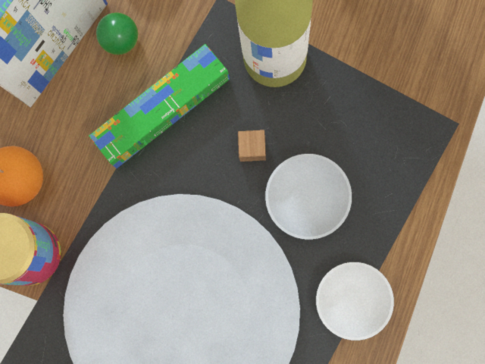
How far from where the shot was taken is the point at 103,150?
0.915 meters

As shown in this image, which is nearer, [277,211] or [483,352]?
[277,211]

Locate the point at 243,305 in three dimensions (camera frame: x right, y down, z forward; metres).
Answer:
(0.001, 0.141, 0.916)

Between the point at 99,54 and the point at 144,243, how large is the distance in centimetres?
23.8

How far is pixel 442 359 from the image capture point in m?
1.677

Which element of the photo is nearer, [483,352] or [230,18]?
[230,18]

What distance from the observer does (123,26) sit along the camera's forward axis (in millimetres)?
928

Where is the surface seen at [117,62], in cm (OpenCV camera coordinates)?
(-15.2, -14.5, 97.1)

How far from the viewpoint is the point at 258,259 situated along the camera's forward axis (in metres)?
0.914

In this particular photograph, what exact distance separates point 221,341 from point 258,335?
0.139 feet

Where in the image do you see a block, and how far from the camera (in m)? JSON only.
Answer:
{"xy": [251, 145], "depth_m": 0.916}

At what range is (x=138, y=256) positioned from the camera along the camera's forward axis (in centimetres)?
92.8

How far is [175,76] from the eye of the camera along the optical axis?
0.924 m

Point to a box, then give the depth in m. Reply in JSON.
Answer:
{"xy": [160, 106], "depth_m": 0.920}

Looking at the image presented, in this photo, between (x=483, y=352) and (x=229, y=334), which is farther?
(x=483, y=352)

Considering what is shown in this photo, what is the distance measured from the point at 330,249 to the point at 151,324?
222mm

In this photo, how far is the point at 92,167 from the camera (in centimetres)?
95.3

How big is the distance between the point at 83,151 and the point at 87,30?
0.150m

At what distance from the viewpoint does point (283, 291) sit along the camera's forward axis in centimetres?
90.5
